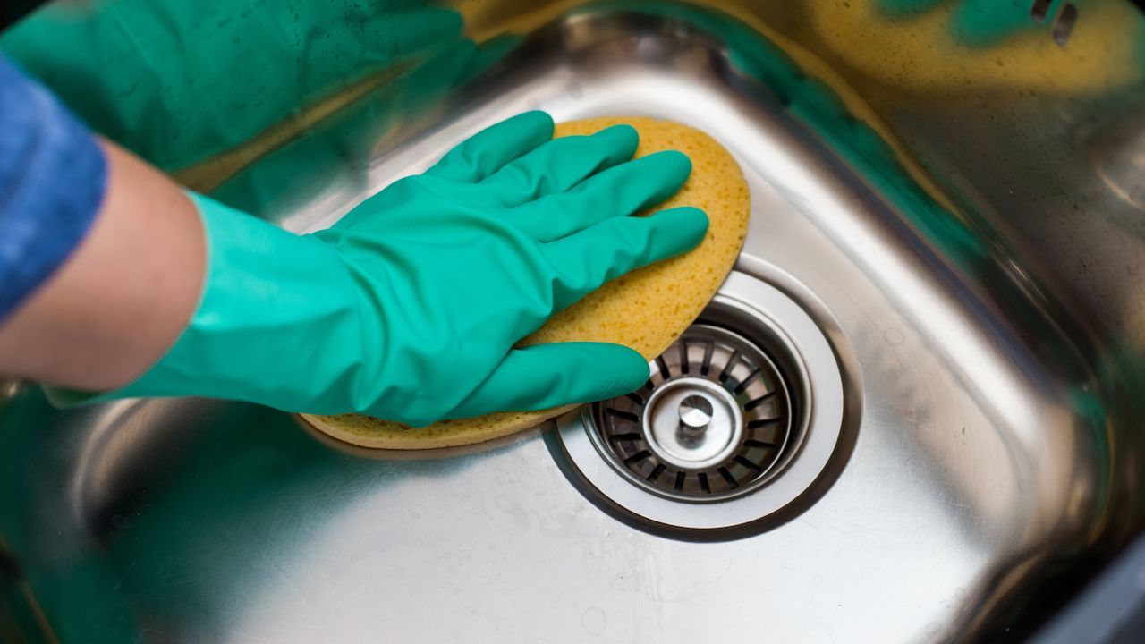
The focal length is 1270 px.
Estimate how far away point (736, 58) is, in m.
0.529
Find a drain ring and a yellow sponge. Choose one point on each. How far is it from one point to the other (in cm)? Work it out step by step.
Drain ring: pixel (776, 476), depth: about 45.2 cm
Yellow sponge: pixel (618, 302), depth: about 46.9 cm
Difference across the image: about 8.3 cm
Depth difference = 46.9 - 45.2 = 1.7 cm
Total distance = sqrt(difference across the image^2 + depth difference^2) = sqrt(8.3^2 + 1.7^2) = 8.5 cm
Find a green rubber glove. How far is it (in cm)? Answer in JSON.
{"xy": [434, 282], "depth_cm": 43.4}
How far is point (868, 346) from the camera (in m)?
0.478
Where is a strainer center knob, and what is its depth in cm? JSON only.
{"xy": [693, 423], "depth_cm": 47.2}
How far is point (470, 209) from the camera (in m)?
0.451
